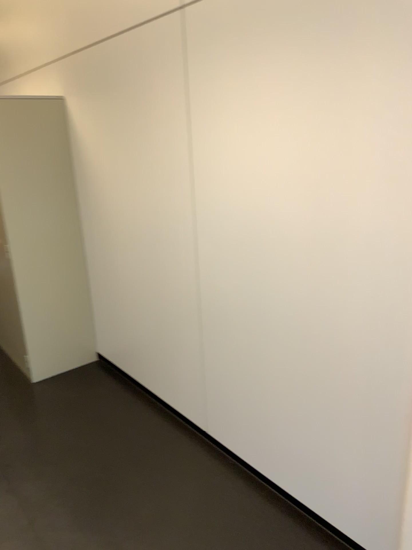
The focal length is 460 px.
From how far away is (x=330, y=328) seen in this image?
5.43ft

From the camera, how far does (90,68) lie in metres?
2.67

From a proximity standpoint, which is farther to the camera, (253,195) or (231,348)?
(231,348)

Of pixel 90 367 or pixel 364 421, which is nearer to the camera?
pixel 364 421

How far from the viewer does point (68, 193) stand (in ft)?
10.4

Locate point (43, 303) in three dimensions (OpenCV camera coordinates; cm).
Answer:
(-113, 24, 318)

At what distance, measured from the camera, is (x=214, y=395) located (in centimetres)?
237

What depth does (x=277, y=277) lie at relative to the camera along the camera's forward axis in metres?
1.82

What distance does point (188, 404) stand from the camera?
102 inches

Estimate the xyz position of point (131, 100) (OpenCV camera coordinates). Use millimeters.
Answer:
(-391, -885, 2402)

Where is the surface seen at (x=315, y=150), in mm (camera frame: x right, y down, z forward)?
(374, -401, 1542)

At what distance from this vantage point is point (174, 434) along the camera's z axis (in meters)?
2.59

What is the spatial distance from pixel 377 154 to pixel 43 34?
8.79 feet

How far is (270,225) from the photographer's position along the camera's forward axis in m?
1.78

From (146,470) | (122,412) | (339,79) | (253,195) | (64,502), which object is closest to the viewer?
(339,79)

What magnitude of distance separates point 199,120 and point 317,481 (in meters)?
1.60

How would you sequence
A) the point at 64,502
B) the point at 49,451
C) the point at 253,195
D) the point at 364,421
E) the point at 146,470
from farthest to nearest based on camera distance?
1. the point at 49,451
2. the point at 146,470
3. the point at 64,502
4. the point at 253,195
5. the point at 364,421

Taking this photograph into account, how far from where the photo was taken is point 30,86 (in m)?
3.41

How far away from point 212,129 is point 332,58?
2.08ft

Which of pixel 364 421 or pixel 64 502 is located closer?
pixel 364 421

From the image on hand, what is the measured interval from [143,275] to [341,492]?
1526 millimetres

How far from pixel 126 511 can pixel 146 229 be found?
1.41 metres

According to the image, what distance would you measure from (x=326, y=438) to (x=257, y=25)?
5.14ft
